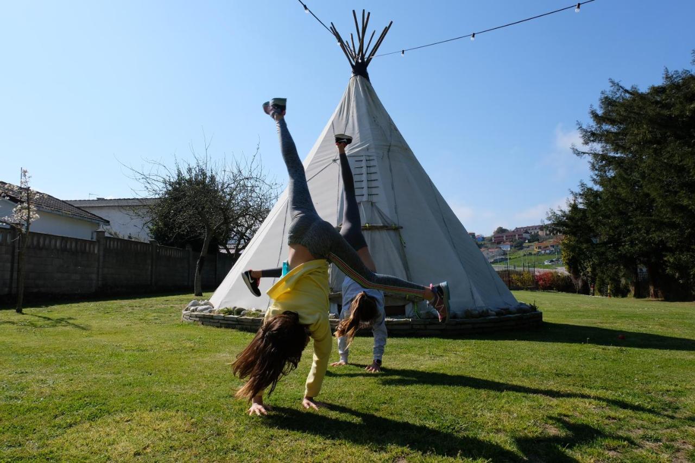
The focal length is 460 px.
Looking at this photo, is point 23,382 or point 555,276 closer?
point 23,382

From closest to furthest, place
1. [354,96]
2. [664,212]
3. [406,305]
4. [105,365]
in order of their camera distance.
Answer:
1. [105,365]
2. [406,305]
3. [354,96]
4. [664,212]

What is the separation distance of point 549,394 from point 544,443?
118cm

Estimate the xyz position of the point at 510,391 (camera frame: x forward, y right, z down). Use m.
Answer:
(3.99, 1.41, 1.39)

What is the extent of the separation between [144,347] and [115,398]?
246 cm

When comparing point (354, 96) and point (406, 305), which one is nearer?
point (406, 305)

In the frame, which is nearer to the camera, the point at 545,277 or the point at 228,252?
the point at 228,252

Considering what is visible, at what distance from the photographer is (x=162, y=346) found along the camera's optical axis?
5965mm

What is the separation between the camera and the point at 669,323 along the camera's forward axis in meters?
9.96

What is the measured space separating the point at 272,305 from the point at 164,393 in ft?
4.04

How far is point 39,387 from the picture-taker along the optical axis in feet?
12.5

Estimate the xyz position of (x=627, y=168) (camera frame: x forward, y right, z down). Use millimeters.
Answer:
(24641, 14978, -3370)

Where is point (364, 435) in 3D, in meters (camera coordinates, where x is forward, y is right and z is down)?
(2.93, 0.11, 1.30)

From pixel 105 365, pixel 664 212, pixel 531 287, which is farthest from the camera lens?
pixel 531 287

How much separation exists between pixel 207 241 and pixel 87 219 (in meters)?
6.91

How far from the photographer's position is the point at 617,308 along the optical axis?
49.0 ft

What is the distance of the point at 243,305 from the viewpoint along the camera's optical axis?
27.2 feet

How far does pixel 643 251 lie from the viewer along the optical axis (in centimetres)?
2208

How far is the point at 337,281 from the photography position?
316 inches

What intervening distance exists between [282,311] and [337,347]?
101 inches

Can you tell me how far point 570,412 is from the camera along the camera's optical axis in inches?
135

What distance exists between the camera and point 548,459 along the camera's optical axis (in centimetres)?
263

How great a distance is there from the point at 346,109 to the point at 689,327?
838 centimetres
